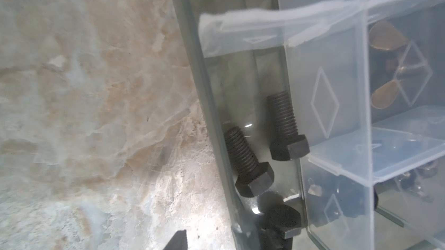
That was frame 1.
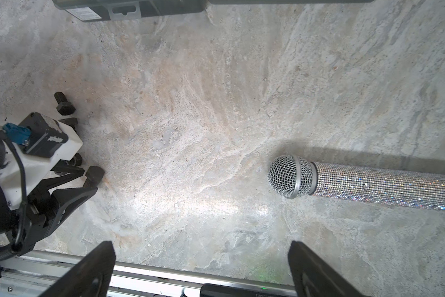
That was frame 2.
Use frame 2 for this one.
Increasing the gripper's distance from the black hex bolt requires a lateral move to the right.
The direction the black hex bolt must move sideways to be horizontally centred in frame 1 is left.
